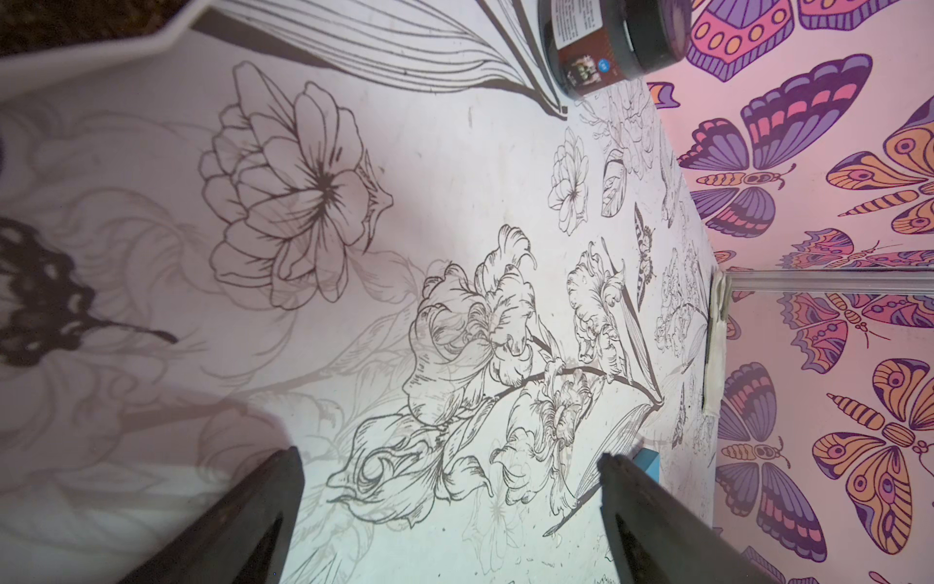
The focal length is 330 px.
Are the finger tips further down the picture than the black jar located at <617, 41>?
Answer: Yes.
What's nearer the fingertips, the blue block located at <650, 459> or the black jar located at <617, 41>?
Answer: It's the black jar.
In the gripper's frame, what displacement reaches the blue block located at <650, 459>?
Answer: Shift 0.193 m to the right, 0.204 m down and 0.156 m forward.
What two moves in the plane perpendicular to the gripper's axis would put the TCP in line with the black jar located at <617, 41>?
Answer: The sideways and vertical offset from the gripper's axis to the black jar located at <617, 41> is 0.082 m to the right and 0.117 m up.
